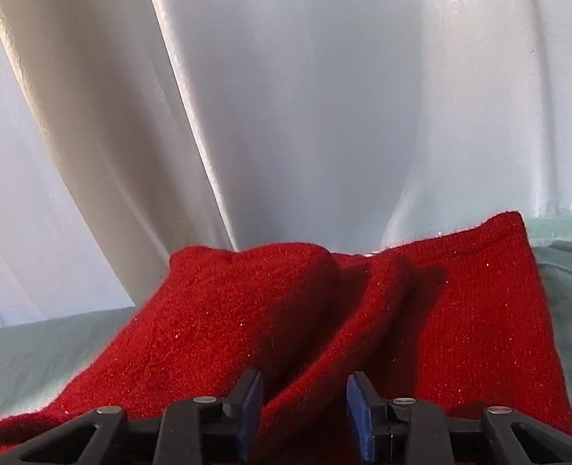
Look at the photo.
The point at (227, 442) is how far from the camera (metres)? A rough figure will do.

0.08m.

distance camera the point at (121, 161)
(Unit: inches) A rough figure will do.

16in.

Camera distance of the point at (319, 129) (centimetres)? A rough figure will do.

37cm.

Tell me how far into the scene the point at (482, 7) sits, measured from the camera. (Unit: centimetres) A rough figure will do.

29cm.

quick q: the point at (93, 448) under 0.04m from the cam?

No.

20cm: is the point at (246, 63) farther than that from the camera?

Yes.

